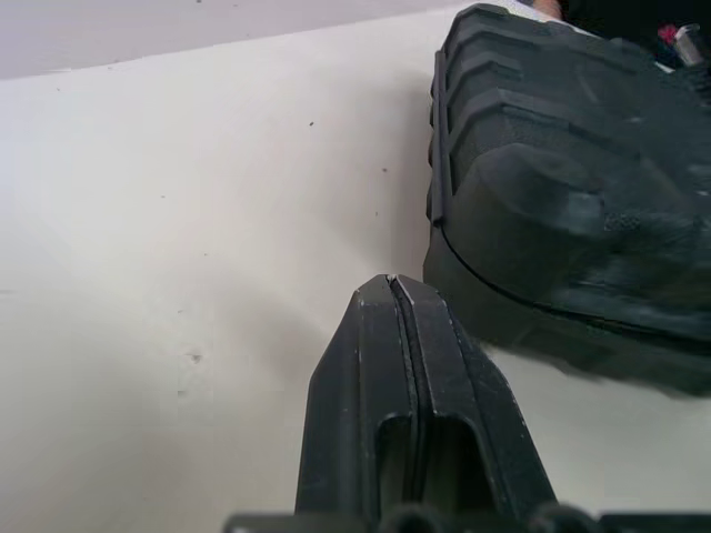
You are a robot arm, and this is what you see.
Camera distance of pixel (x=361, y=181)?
Around 20.6 centimetres
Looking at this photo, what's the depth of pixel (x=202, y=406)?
Around 11.3 centimetres
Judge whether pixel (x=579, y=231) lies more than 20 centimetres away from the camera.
No
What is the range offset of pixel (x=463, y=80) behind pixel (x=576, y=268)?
Around 7.6 centimetres
